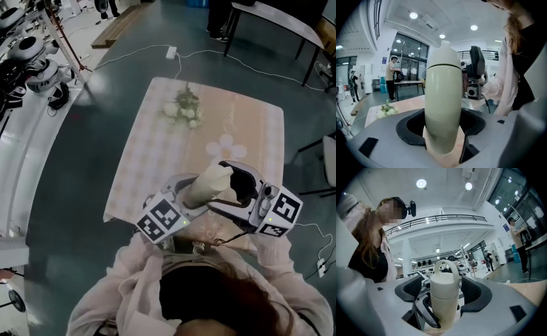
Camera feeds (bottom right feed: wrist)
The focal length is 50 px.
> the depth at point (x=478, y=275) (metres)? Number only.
2.708
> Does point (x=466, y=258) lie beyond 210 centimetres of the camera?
no
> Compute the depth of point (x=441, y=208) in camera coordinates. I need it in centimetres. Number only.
304.6
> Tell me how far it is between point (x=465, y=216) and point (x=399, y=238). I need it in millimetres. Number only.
3847
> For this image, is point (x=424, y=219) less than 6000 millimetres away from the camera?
yes
